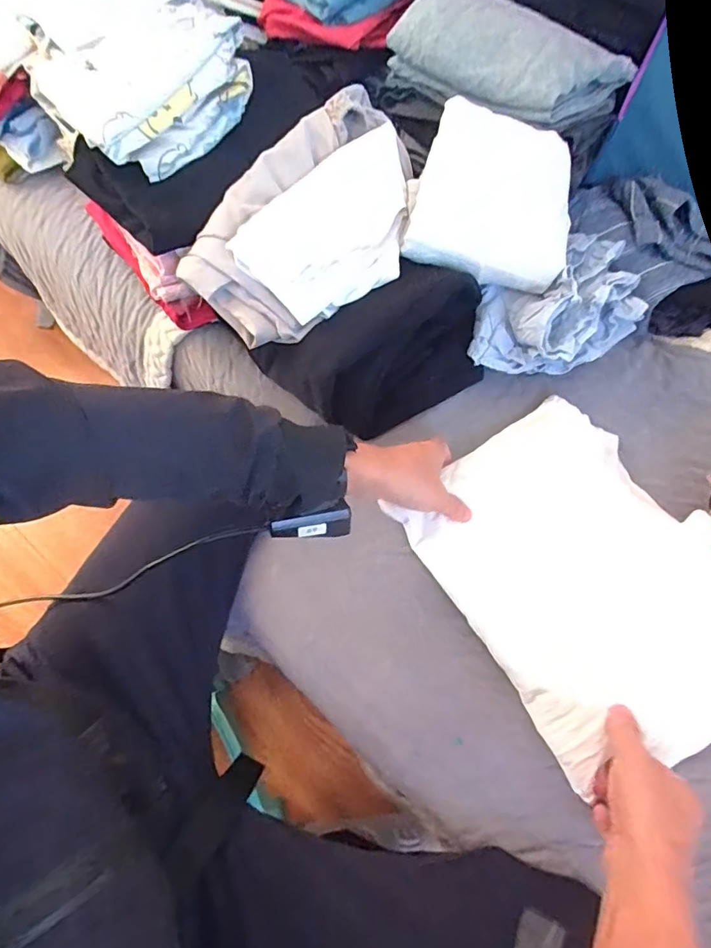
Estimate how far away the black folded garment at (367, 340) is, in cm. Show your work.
Edge pixels: (288, 392), (476, 284)
Real span ≈ 23.2 cm
Span in pixels = √((476 - 288)² + (392 - 284)²) = 217 px
Focal length ≈ 500 px
Depth = focal length × real span / span in pixels = 500 × 23.2 / 217 = 53.5 cm
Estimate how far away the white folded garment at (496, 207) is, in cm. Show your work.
Edge pixels: (532, 126), (479, 284)
Real span ≈ 17.3 cm
Span in pixels = √((532 - 479)² + (284 - 126)²) = 167 px
Depth = focal length × real span / span in pixels = 500 × 17.3 / 167 = 51.8 cm
